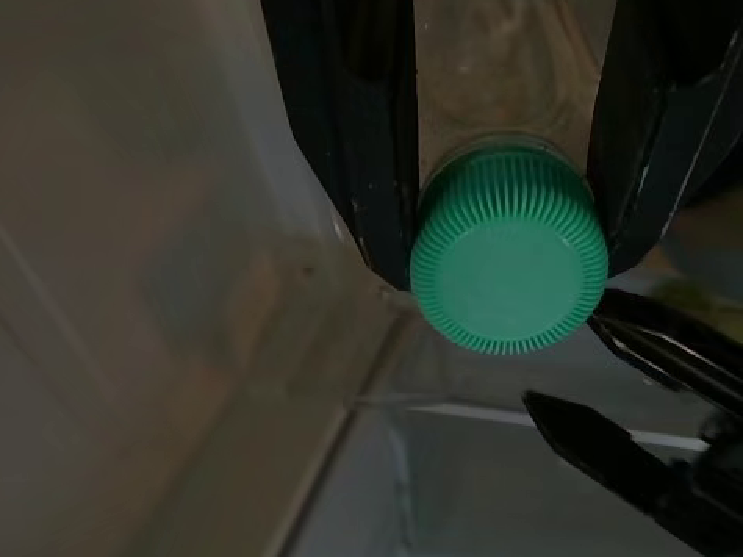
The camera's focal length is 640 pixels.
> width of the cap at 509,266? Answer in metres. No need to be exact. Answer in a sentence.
I'd say 0.03 m.
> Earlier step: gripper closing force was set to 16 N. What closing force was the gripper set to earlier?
The gripper closing force was set to 16 N.
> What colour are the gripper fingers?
The gripper fingers are black.
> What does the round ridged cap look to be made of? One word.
Plastic
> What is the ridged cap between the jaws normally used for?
It is normally used to close and seal a bottle.
